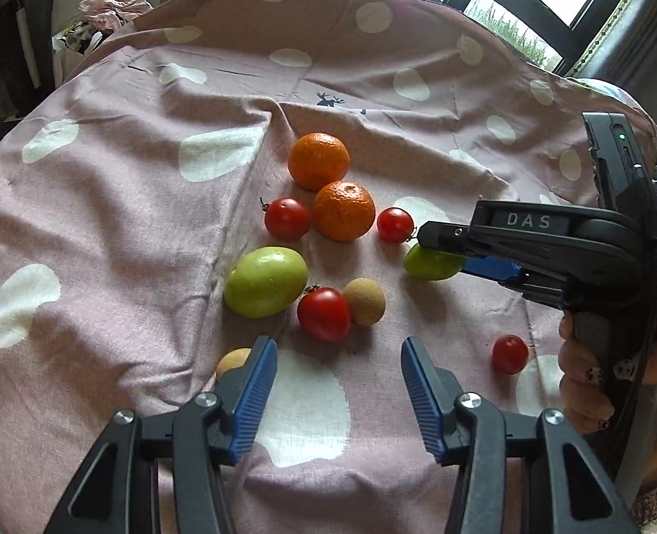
Is the spot at pixel [438, 28] or is the spot at pixel [113, 361] the farther one from the camera?
[A] the spot at pixel [113, 361]
[B] the spot at pixel [438, 28]

[B]

Is the spot at pixel [454, 60] nearer the camera than the spot at pixel [488, 232], or is it the reverse?
[A] the spot at pixel [488, 232]
[B] the spot at pixel [454, 60]

[A]

distance from camera to the spot at pixel [167, 445]?
[A] 1.6 inches
[B] 2.5 inches

[B]

Would you say the spot at pixel [178, 106] sits under 16 inches away from the camera?
[A] Yes
[B] No

[A]

Estimate the distance that separates the spot at pixel [167, 445] and the spot at pixel [116, 246].
[A] 3.2 inches
[B] 4.9 inches

[B]

please estimate depth for the spot at pixel [116, 246]
[A] 3.2 inches
[B] 5.5 inches
[C] 9.4 inches
[D] 1.9 inches

[B]

I'd like to know the distance between the spot at pixel [454, 60] and the spot at pixel [113, 361].
[A] 53.0 inches
[B] 11.3 inches
[C] 114.7 inches
[D] 24.5 inches

[D]

